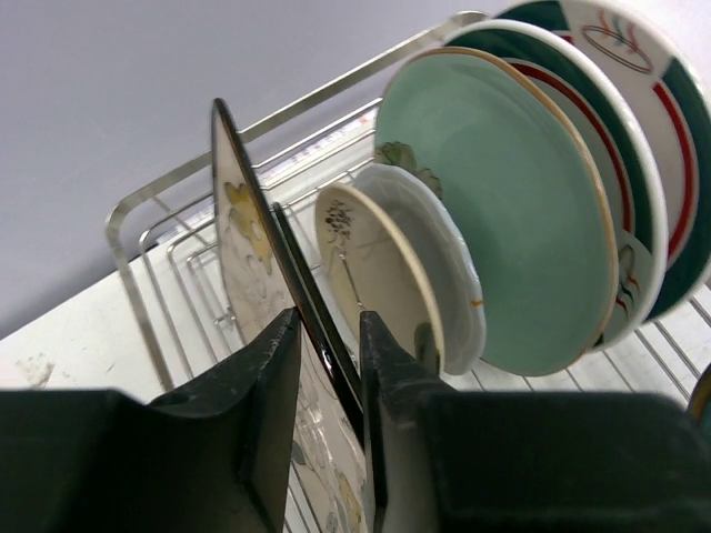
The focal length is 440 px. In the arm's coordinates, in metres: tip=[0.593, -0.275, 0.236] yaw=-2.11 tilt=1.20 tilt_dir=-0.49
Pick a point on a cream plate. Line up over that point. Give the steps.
Cream plate: pixel (367, 272)
Spot straight below the gripper: (331, 319)
Error right in the image ≈ 0.000 m
Error up in the image ≈ 0.060 m
Image right, in the arm's axes = (cos(yaw), sin(yaw)) = (cos(-2.11), sin(-2.11)) = (-0.513, -0.858)
Image up, in the arm's axes = (-sin(yaw), cos(yaw)) = (0.858, -0.513)
Move = error right × image right + error up × image up = 0.000 × (-0.513, -0.858) + 0.060 × (0.858, -0.513) = (0.051, -0.031) m
Target = tip + move = (0.593, -0.275) + (0.051, -0.031) = (0.644, -0.306) m
Distance to move = √(0.051² + (-0.031)²) = 0.060 m
Lined up to begin with (within 0.02 m)? 0.060 ≥ 0.02, so no
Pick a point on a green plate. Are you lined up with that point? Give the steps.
Green plate: pixel (462, 122)
Spot straight below the gripper: (331, 319)
Error right in the image ≈ 0.060 m
Error up in the image ≈ 0.118 m
Image right, in the arm's axes = (cos(yaw), sin(yaw)) = (cos(-2.11), sin(-2.11)) = (-0.513, -0.858)
Image up, in the arm's axes = (-sin(yaw), cos(yaw)) = (0.858, -0.513)
Move = error right × image right + error up × image up = 0.060 × (-0.513, -0.858) + 0.118 × (0.858, -0.513) = (0.070, -0.112) m
Target = tip + move = (0.593, -0.275) + (0.070, -0.112) = (0.663, -0.387) m
Distance to move = √(0.070² + (-0.112)²) = 0.132 m
Lined up (within 0.02 m)? 0.132 ≥ 0.02, so no
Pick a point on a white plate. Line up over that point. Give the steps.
White plate: pixel (403, 197)
Spot straight below the gripper: (331, 319)
Error right in the image ≈ 0.028 m
Error up in the image ≈ 0.086 m
Image right, in the arm's axes = (cos(yaw), sin(yaw)) = (cos(-2.11), sin(-2.11)) = (-0.513, -0.858)
Image up, in the arm's axes = (-sin(yaw), cos(yaw)) = (0.858, -0.513)
Move = error right × image right + error up × image up = 0.028 × (-0.513, -0.858) + 0.086 × (0.858, -0.513) = (0.059, -0.068) m
Target = tip + move = (0.593, -0.275) + (0.059, -0.068) = (0.652, -0.343) m
Distance to move = √(0.059² + (-0.068)²) = 0.090 m
Lined up to begin with (within 0.02 m)? 0.090 ≥ 0.02, so no
